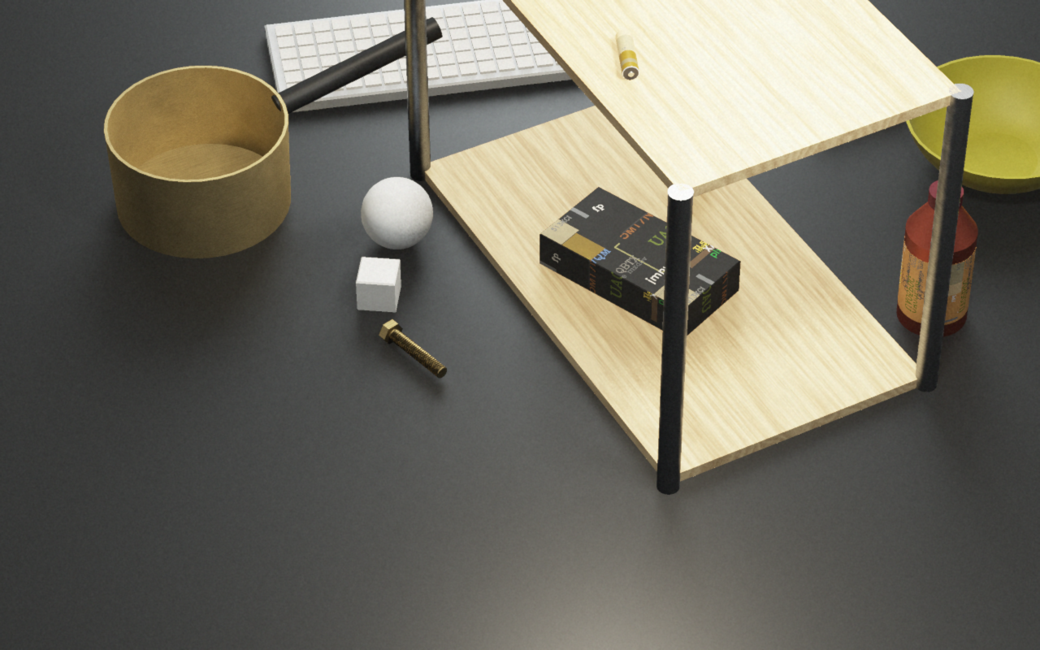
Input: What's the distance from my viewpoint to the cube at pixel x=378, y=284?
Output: approximately 2.73 metres
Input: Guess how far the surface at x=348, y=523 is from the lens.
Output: approximately 2.56 metres
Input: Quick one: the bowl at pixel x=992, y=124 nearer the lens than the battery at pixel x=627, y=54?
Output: no
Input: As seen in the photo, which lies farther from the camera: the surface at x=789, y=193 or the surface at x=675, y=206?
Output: the surface at x=789, y=193
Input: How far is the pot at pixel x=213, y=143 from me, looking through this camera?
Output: approximately 2.92 metres
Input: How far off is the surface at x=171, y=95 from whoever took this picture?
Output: approximately 2.88 metres
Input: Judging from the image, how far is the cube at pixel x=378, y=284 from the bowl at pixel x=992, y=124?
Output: approximately 0.64 metres
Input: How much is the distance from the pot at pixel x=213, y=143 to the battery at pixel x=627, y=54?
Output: approximately 0.60 metres
